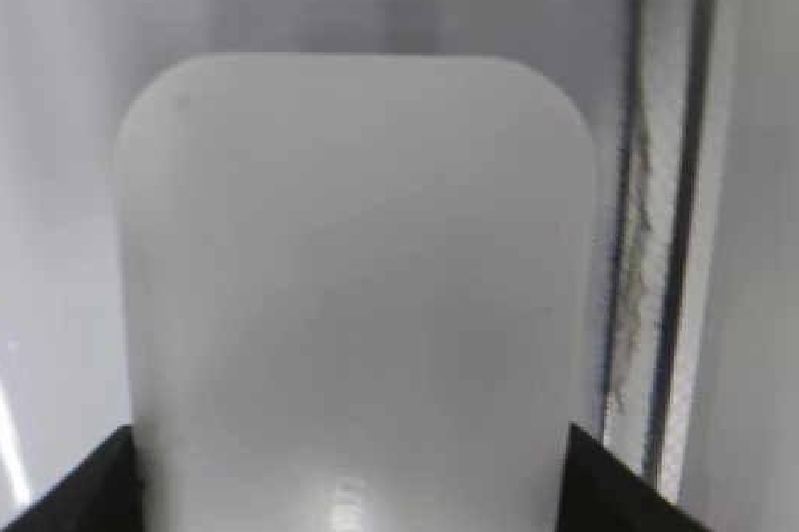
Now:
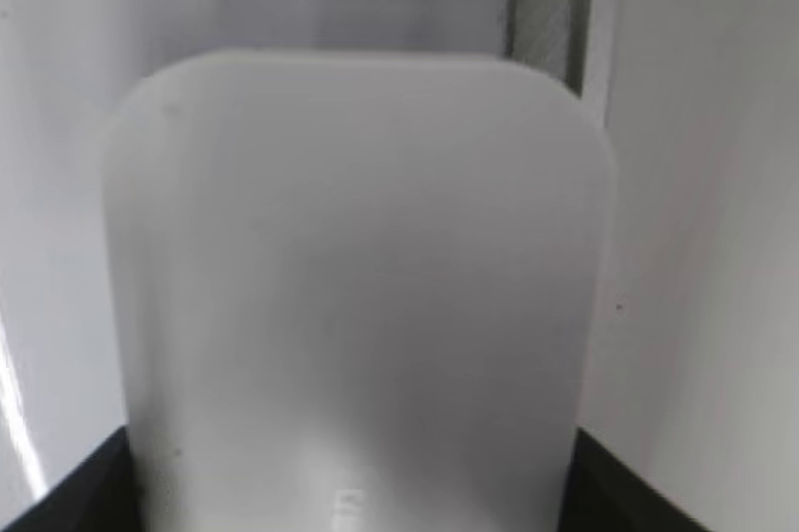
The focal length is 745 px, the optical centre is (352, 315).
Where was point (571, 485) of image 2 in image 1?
on the gripper
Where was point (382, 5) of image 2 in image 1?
out of view
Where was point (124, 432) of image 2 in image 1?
on the gripper
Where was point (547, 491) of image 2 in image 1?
on the gripper
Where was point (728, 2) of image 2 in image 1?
out of view
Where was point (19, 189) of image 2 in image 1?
out of view
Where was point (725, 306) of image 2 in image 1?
out of view
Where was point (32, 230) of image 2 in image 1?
out of view
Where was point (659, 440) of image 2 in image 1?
out of view
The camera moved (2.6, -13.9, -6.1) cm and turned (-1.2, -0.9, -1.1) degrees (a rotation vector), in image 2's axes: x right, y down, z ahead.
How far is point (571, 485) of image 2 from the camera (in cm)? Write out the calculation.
Same point in image 1: it moves with the camera, so can't triangulate
Depth ≈ 9.8 cm
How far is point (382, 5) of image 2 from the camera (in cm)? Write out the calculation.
Same point in image 1: out of view, so can't triangulate
Depth ≈ 13.7 cm
